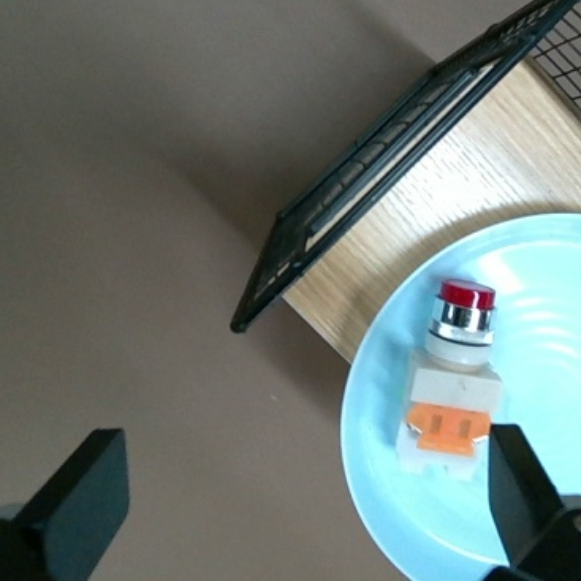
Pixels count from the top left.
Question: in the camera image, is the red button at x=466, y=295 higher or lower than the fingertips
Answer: higher

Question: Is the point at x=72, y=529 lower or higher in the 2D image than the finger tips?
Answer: lower

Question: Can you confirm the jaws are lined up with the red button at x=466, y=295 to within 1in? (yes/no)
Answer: no

